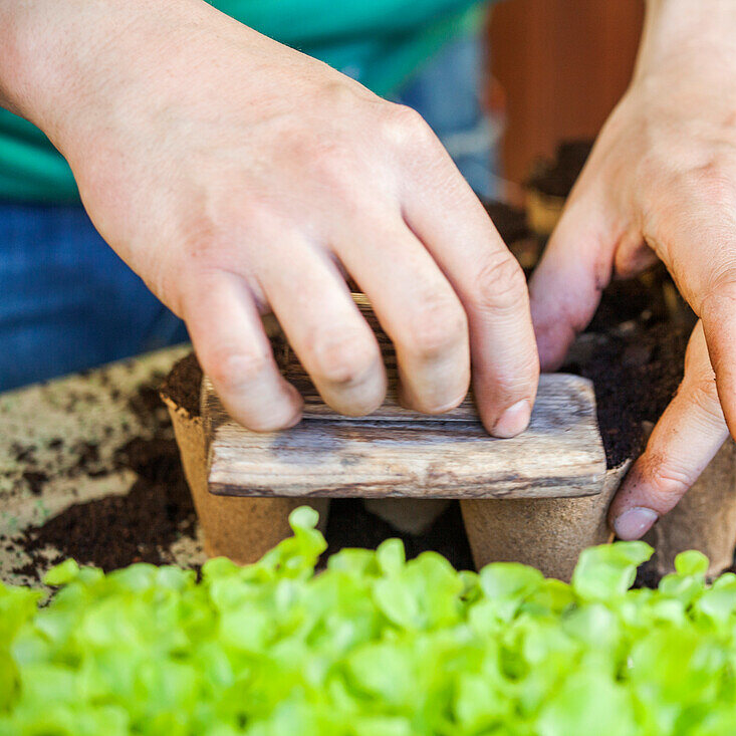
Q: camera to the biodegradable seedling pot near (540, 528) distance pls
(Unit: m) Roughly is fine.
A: 0.44 m
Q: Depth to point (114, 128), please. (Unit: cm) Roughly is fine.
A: 39 cm
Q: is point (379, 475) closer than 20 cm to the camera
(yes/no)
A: no
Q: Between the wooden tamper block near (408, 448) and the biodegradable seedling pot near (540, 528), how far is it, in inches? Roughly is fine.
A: 2 in
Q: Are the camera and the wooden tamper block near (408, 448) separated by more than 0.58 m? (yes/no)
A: no
